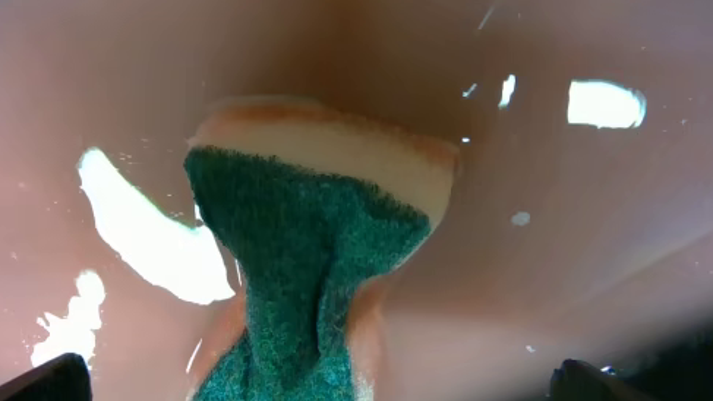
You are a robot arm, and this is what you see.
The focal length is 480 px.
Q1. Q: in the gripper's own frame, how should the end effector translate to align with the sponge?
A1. The planar move that aligns the end effector with the sponge is 1 mm to the right and 40 mm up.

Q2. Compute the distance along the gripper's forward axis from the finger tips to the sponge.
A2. In the gripper's forward direction, the gap from the tips to the sponge measures 6 mm.

